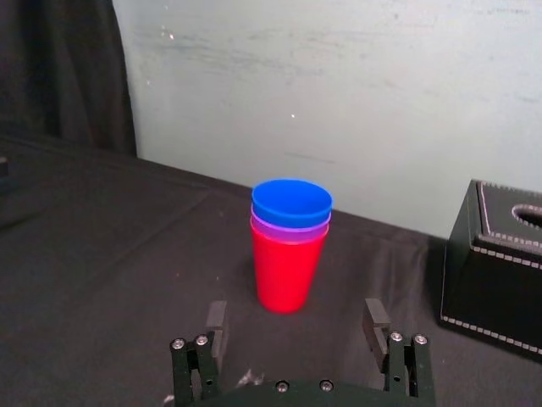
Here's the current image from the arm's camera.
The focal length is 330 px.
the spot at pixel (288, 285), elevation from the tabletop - 4 cm
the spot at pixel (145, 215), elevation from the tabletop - 0 cm
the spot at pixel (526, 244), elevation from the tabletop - 10 cm
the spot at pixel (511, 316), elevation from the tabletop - 4 cm
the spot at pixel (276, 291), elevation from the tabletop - 3 cm
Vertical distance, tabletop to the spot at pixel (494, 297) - 5 cm
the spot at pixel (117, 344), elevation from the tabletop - 0 cm
